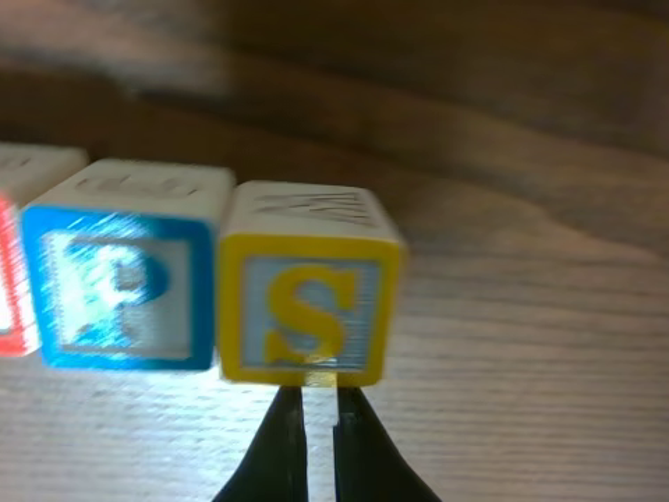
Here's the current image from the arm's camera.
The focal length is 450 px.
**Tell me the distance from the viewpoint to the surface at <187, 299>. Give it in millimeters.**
73 mm

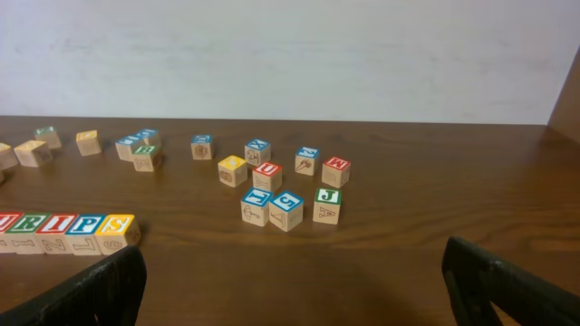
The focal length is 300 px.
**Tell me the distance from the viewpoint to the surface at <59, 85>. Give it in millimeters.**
590 mm

